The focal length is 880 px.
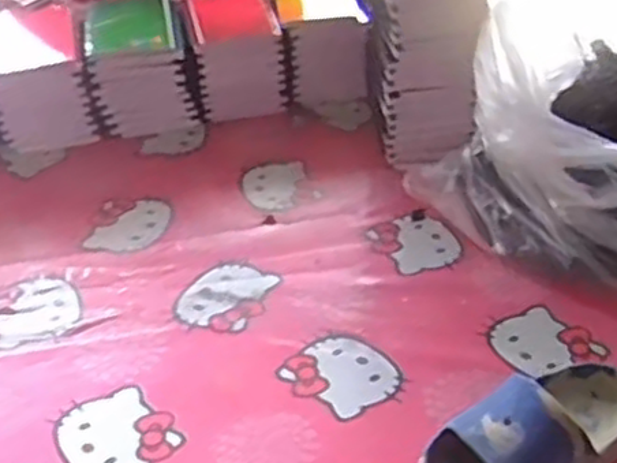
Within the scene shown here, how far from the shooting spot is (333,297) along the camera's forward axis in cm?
72.0

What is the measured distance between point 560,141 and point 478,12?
152 millimetres

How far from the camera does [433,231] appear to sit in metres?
0.780

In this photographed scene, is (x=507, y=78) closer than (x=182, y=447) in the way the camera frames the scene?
No

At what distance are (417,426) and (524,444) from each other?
0.103 meters

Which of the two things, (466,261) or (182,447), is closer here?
(182,447)

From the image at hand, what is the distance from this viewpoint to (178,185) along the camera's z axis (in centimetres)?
86.7

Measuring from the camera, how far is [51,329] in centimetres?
70.9

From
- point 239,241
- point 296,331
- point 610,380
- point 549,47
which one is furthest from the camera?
point 549,47

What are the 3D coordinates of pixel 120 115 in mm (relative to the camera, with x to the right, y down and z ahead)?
(-187, -116, 912)

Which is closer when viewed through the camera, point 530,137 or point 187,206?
point 530,137

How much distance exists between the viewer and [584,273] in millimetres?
696

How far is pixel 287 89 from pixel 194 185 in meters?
0.156

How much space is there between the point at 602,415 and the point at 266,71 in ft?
1.681

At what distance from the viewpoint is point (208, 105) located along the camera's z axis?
0.931 metres

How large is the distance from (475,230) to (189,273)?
0.819 feet

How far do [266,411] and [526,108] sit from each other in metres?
0.314

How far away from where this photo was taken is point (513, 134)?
711mm

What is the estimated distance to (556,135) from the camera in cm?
70.0

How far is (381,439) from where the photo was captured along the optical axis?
0.604 m

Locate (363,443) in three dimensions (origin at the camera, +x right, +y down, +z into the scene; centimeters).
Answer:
(3.8, 14.5, 60.1)

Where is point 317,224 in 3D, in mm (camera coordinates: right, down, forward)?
(9, -6, 805)

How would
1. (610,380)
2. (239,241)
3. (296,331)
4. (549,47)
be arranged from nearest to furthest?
(610,380)
(296,331)
(239,241)
(549,47)
